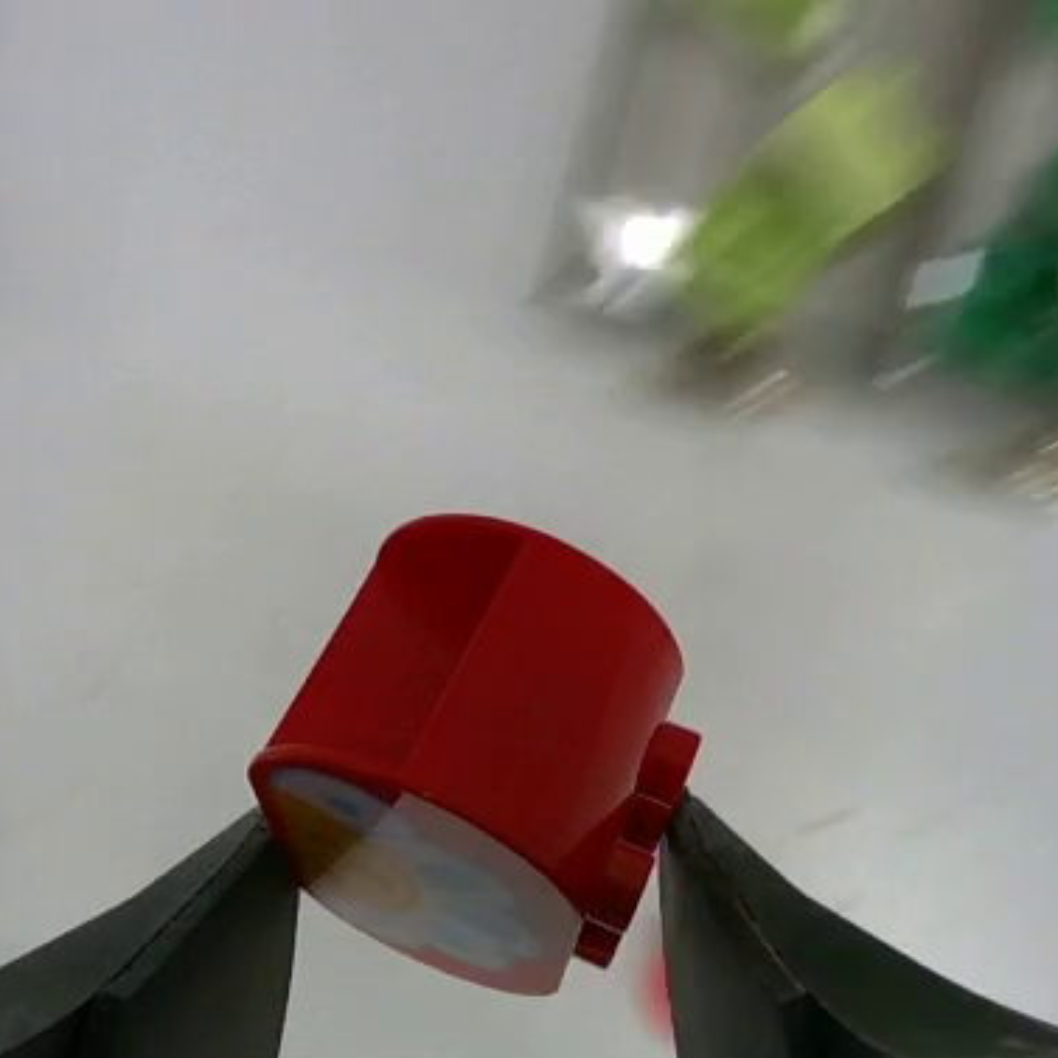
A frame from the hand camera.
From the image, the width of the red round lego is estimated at 0.043m.
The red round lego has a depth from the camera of 0.115m.
